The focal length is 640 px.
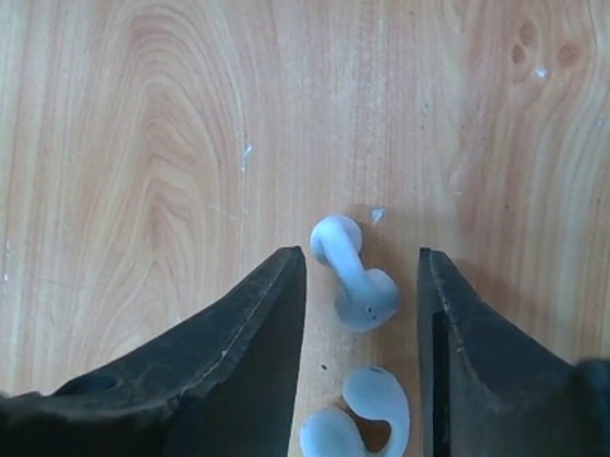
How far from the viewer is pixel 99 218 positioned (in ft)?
0.638

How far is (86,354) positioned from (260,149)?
8.1cm

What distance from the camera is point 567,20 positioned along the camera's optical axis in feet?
0.455

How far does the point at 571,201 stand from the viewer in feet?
0.457

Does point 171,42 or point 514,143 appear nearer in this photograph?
point 514,143

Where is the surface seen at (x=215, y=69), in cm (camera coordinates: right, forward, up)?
(-2.4, 17.7, 4.4)

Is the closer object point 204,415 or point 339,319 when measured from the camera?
point 204,415

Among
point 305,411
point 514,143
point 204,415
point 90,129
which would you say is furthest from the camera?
point 90,129

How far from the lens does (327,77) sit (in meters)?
0.164

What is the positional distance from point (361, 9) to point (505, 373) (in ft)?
0.365

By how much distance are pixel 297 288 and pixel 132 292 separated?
0.070m

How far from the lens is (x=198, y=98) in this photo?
0.180m

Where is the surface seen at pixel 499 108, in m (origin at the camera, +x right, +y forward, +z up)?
(0.046, 0.146, 0.028)

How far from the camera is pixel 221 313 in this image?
106 mm

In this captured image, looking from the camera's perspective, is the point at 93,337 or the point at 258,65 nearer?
the point at 258,65

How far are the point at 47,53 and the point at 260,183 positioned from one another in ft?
0.275

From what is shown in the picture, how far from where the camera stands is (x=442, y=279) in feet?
0.384

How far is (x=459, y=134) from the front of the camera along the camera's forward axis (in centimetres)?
15.0

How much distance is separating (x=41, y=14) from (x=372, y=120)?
0.113m

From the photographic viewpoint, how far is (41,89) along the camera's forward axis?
7.99 inches

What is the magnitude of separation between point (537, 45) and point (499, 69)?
0.033 feet

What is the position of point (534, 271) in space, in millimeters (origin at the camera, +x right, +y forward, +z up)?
(53, 143, -10)

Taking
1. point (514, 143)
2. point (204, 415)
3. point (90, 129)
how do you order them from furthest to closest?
point (90, 129)
point (514, 143)
point (204, 415)
